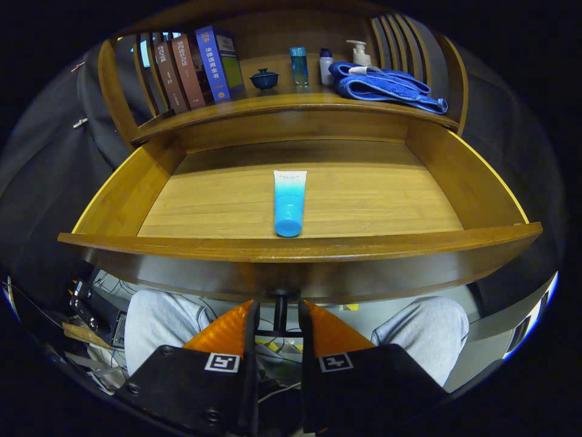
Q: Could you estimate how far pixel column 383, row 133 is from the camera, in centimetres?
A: 33.5
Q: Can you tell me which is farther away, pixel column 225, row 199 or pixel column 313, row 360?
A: pixel column 225, row 199
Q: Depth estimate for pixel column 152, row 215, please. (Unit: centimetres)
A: 27.2
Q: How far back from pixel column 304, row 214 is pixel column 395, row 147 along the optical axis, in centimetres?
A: 9.2
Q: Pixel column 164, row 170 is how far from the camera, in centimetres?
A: 31.0
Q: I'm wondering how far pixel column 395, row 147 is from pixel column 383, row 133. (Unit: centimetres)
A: 4.1
